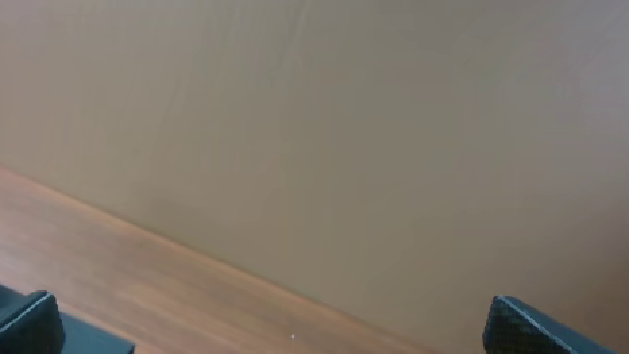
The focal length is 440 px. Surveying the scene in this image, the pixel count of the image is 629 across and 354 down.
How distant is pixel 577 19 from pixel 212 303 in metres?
0.581

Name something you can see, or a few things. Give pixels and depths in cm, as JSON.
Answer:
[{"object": "plain tan wall", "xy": [386, 74], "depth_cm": 59.5}]

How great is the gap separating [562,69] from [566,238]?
22.0 centimetres

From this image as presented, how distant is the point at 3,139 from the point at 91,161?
18.5cm

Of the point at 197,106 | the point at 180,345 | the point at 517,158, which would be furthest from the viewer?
the point at 197,106

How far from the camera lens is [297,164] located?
0.646m

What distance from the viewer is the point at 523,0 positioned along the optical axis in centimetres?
54.7

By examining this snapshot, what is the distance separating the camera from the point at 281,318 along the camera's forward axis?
617 millimetres

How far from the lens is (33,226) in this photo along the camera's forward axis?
0.607m

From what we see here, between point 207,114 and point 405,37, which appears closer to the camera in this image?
point 405,37

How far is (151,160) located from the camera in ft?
2.253

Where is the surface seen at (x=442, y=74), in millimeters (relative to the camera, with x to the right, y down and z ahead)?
(166, -134, 584)

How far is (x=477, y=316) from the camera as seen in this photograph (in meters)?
0.654

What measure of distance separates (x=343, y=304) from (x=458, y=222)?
0.695ft

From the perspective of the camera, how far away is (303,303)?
0.675 meters

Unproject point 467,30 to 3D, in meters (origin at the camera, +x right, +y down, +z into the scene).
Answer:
(0.194, -0.187, 0.566)

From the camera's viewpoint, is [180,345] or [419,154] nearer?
[180,345]

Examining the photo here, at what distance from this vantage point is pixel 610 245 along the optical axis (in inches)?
23.71
